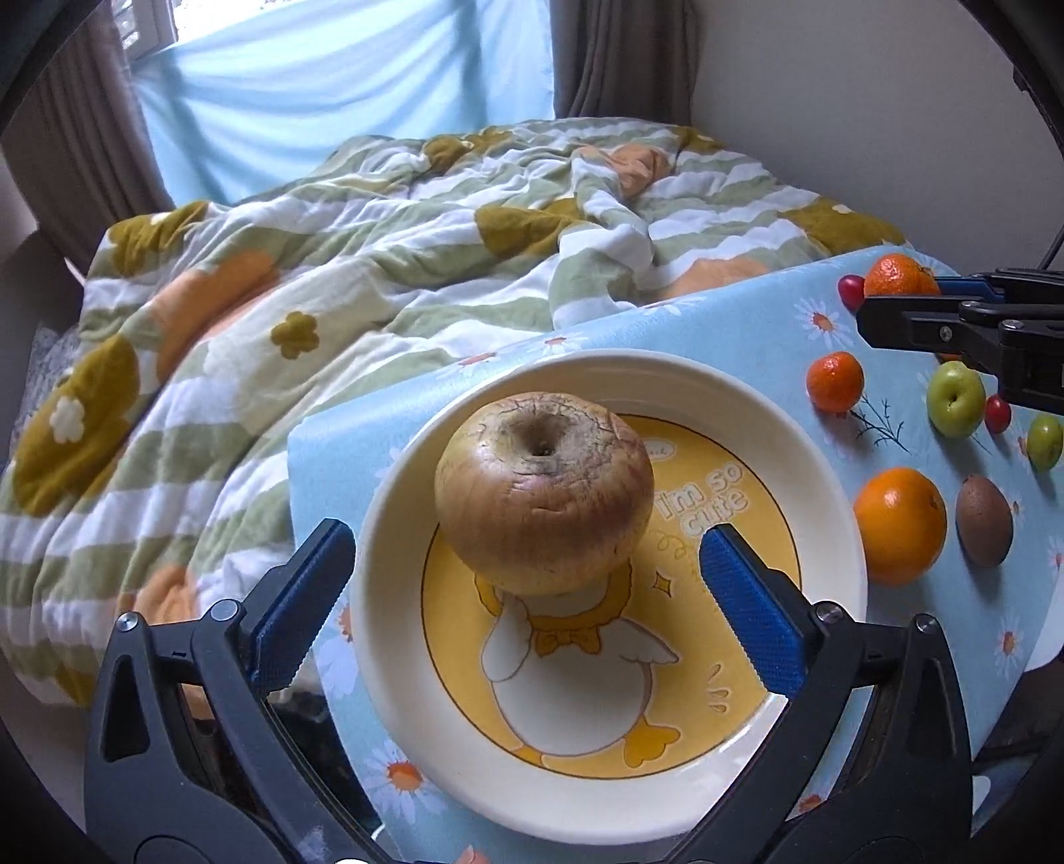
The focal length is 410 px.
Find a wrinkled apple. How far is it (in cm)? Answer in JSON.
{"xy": [541, 491], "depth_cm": 11.0}
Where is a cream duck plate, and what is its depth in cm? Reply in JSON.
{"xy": [399, 638], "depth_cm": 12.8}
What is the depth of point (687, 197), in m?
0.717
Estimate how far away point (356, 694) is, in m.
0.130
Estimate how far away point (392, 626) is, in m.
0.129
